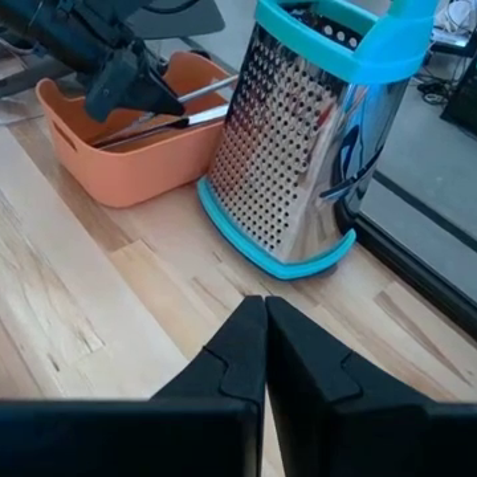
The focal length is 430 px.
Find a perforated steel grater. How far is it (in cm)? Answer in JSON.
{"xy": [334, 58], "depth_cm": 27.1}
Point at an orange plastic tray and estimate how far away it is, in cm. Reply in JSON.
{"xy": [125, 174], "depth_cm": 38.5}
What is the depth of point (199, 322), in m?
0.36
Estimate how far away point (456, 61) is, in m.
3.20
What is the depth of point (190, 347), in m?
0.34
